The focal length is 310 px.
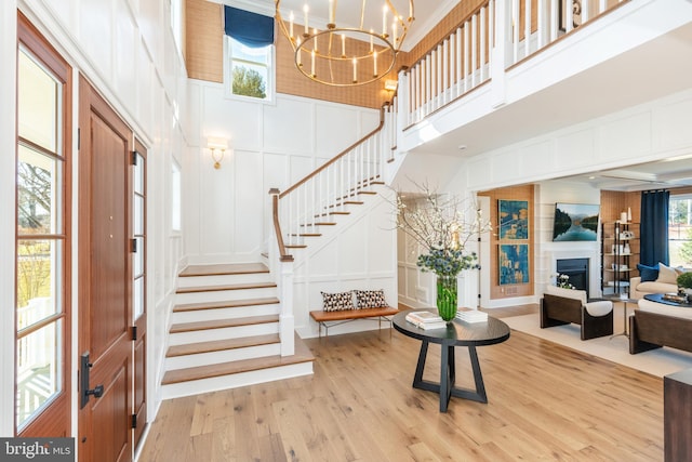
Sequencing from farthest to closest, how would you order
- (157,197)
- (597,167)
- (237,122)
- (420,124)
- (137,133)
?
(237,122)
(420,124)
(597,167)
(157,197)
(137,133)

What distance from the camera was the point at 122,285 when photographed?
2.06 meters

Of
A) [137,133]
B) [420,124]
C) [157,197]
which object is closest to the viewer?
[137,133]

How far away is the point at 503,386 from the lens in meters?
3.32

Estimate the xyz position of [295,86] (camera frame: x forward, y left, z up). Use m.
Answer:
(6.07, 0.97, 2.79)

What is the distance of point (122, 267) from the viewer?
2057 millimetres

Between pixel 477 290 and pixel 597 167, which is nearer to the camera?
pixel 597 167

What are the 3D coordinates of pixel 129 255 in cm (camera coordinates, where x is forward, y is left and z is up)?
(218, 150, -17)

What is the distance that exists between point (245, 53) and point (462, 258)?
5.39 metres

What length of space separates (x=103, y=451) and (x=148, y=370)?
1001mm

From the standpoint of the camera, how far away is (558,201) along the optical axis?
707cm

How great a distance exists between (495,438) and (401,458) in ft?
2.66

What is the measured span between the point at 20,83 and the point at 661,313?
5.82m

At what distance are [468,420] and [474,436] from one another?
217 millimetres

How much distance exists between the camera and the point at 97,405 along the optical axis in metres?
1.65

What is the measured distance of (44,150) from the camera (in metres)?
1.19

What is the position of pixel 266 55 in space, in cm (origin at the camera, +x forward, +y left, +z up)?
(599, 151, 333)

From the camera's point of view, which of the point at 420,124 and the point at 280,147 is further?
the point at 280,147

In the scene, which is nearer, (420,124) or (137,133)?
(137,133)

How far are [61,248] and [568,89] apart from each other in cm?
402

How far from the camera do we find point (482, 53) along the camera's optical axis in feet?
11.7

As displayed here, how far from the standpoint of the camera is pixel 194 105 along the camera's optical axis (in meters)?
5.40

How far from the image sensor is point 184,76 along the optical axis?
4852 mm
